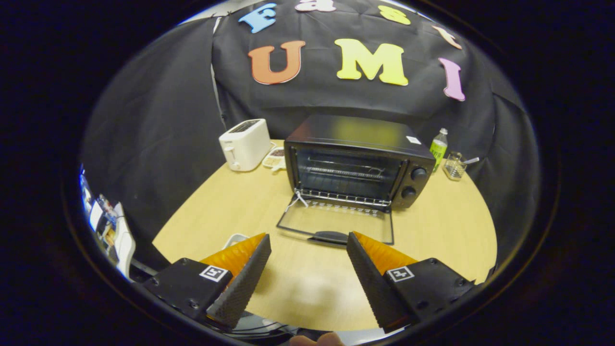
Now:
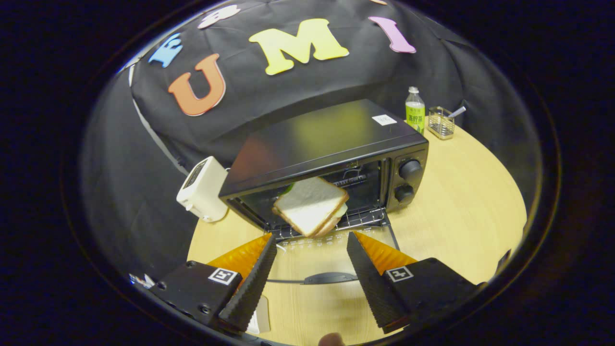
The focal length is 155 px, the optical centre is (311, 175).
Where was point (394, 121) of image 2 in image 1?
[419, 143]
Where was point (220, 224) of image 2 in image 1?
[244, 176]
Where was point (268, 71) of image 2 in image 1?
[338, 74]
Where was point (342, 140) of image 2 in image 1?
[384, 141]
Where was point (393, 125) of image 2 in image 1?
[418, 144]
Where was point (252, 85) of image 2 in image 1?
[320, 79]
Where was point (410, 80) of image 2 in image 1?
[447, 123]
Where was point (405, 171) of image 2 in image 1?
[415, 173]
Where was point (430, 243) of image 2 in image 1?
[413, 240]
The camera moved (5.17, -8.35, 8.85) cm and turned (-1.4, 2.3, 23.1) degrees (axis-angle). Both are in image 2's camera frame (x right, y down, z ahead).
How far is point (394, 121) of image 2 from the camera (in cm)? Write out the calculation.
Same point in image 1: (419, 143)
Lens distortion: too large to triangulate
Depth ≈ 20.0 cm
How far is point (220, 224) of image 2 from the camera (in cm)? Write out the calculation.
Same point in image 1: (244, 176)
Lens distortion: too large to triangulate
Depth ≈ 40.4 cm
